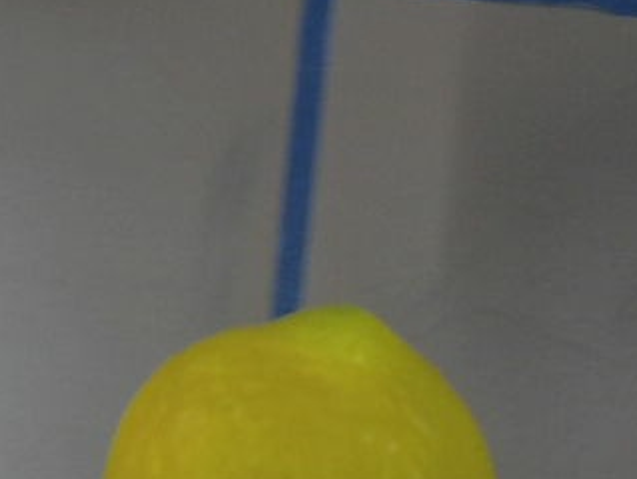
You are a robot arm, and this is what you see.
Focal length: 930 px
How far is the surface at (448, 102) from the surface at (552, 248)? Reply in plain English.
That's roughly 58 millimetres.
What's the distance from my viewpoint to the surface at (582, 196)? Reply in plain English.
Approximately 309 millimetres.
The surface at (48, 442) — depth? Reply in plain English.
The surface at (48, 442) sits about 308 millimetres away.
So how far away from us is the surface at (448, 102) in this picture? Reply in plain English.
Roughly 302 millimetres from the viewpoint.
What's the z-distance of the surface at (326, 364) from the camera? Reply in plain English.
Estimated at 147 millimetres.
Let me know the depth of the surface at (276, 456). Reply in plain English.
It's 135 millimetres away.
